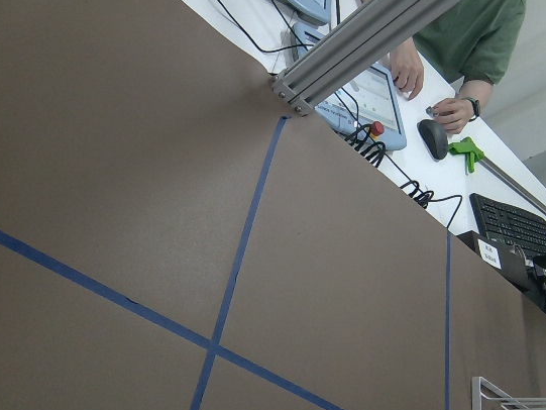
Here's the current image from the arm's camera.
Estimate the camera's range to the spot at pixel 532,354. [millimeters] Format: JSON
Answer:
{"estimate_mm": 899}
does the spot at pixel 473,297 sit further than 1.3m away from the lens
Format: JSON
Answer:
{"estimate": false}
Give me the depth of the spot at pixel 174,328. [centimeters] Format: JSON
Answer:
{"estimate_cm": 44.1}
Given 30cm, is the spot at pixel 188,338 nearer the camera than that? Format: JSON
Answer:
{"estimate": false}
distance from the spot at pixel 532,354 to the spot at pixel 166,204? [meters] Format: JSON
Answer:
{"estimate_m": 0.788}
